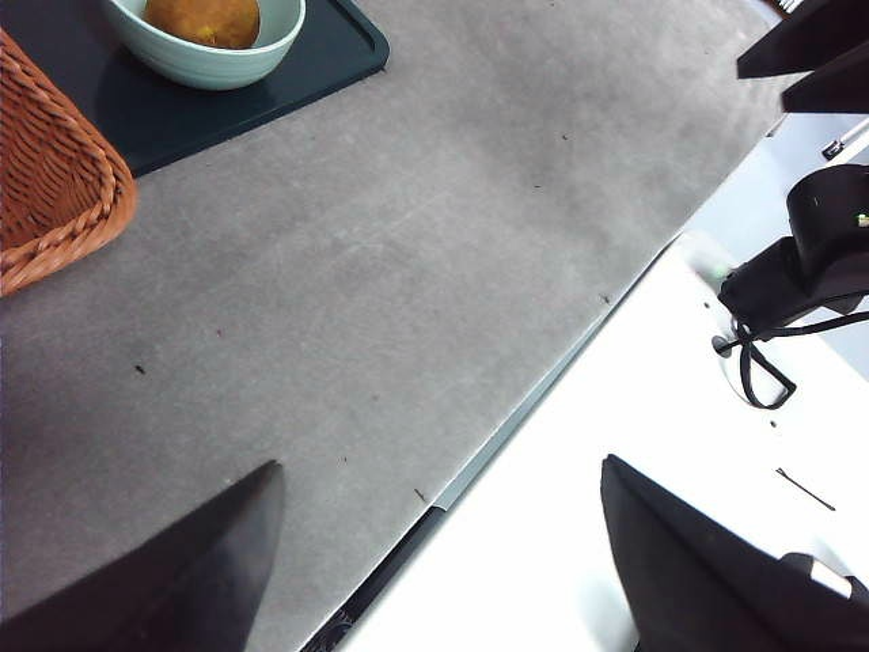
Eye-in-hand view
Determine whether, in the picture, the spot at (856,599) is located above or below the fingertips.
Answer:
below
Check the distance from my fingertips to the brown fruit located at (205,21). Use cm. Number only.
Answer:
35.3
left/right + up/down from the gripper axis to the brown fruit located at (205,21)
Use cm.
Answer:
14.3 to the left, 11.2 up
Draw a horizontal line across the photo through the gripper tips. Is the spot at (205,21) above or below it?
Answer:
above
